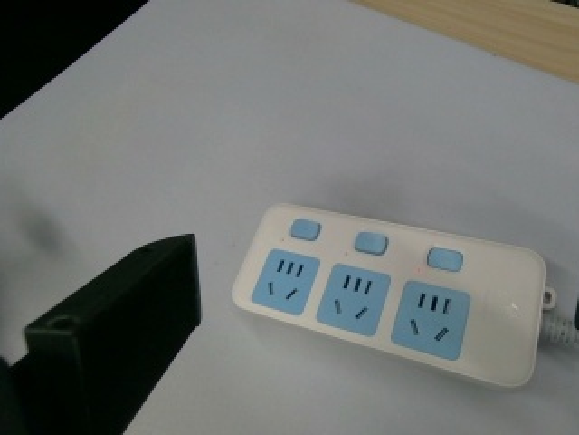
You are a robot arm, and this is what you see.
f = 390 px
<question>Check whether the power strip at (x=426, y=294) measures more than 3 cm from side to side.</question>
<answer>yes</answer>
